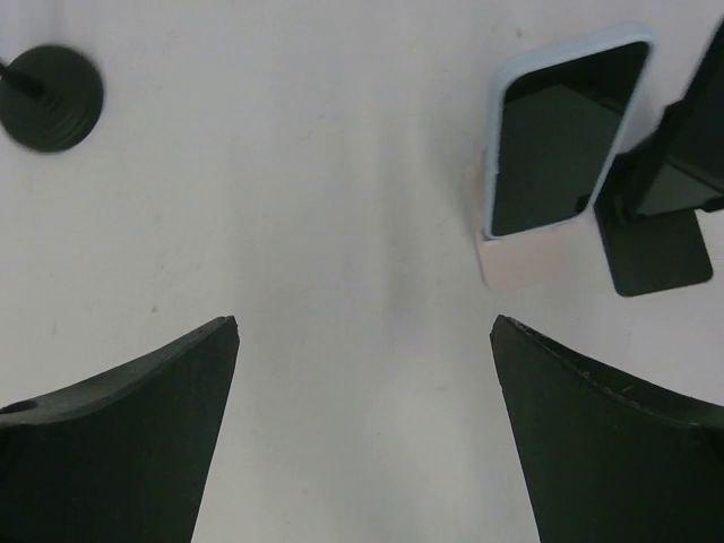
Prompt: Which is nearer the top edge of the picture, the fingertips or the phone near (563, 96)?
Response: the phone near (563, 96)

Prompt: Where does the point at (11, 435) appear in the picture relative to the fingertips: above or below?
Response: below

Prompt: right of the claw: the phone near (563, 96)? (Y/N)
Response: Y

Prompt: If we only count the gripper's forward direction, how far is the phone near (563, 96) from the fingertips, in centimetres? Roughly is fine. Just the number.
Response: 12

